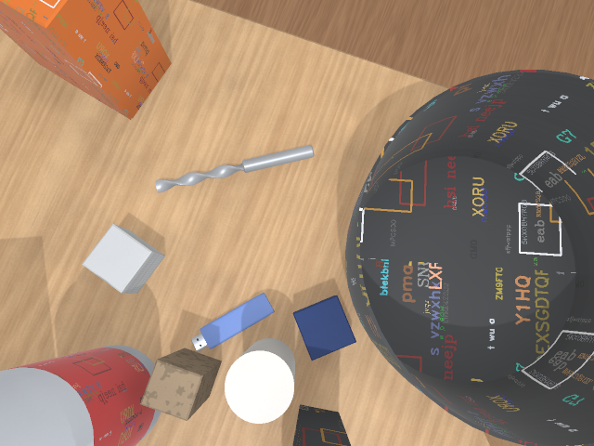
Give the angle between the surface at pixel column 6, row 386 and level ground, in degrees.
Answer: 63°.
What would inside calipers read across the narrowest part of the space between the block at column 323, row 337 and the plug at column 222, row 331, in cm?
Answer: 1.1 cm.
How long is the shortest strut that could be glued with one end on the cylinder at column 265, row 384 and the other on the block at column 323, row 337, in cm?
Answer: 0.9 cm.
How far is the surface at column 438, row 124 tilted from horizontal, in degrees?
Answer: 87°.
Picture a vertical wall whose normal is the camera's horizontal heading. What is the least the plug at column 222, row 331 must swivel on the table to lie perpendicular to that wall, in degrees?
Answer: 61°.
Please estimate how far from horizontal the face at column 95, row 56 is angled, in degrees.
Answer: 90°.
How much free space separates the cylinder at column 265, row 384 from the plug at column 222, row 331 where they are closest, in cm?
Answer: 0.9 cm.
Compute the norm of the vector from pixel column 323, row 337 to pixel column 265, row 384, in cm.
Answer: 5.2 cm.
